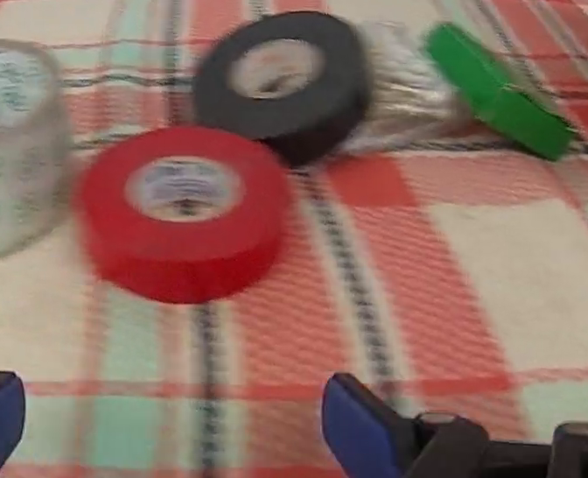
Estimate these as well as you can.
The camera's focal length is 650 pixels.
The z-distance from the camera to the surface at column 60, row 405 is 15.9 centimeters.
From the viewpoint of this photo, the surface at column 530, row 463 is 9.0 centimeters away.
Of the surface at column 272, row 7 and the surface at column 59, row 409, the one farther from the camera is the surface at column 272, row 7.
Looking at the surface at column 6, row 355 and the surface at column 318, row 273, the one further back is the surface at column 318, row 273.
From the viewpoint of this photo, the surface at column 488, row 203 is 24.6 centimeters away.
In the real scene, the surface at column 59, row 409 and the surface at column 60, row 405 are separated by 0.1 centimeters, point to point.
